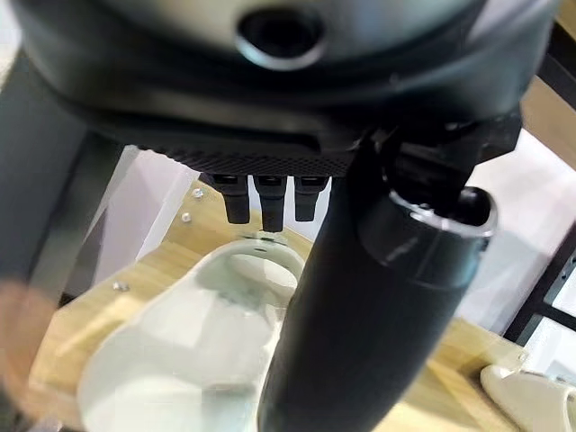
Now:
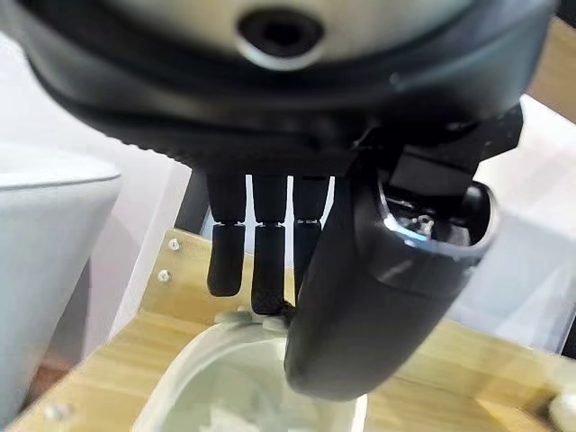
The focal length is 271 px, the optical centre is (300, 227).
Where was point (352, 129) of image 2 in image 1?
on the gripper
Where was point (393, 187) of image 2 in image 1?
on the gripper
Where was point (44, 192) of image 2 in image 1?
hidden
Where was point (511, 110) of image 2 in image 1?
on the gripper
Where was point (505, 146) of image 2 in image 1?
on the gripper
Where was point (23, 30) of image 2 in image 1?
on the gripper
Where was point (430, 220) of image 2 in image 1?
on the gripper
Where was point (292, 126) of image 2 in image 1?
on the gripper
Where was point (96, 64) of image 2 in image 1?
on the gripper
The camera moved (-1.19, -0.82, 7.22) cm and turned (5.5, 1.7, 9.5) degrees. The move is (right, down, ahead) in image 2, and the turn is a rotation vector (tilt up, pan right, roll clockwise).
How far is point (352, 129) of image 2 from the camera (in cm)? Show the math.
In image 1: it moves with the camera, so can't triangulate
Depth by eye ≈ 5.7 cm
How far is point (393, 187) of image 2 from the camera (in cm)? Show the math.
In image 1: it moves with the camera, so can't triangulate
Depth by eye ≈ 6.1 cm
